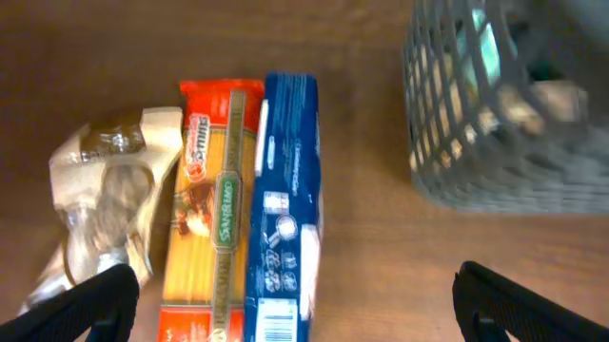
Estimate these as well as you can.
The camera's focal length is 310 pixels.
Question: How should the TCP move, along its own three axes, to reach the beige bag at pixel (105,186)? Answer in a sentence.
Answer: Move 205 millimeters to the left, 79 millimeters down and 203 millimeters forward.

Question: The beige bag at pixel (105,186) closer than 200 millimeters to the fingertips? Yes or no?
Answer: no

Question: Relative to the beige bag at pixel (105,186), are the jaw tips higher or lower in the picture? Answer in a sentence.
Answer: In the picture, the jaw tips appear lower than the beige bag at pixel (105,186).

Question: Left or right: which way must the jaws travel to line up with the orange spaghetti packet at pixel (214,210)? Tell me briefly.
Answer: Hmm, left.

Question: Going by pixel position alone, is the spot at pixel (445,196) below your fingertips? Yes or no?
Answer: No.

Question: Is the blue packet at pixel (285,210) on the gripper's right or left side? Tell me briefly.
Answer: The blue packet at pixel (285,210)? left.

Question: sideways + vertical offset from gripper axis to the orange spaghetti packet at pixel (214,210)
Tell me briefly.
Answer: You'd move 92 millimeters to the left and 99 millimeters down.

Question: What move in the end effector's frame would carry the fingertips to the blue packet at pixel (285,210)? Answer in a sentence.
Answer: The gripper should go 17 millimeters to the left, 78 millimeters down and 160 millimeters forward.

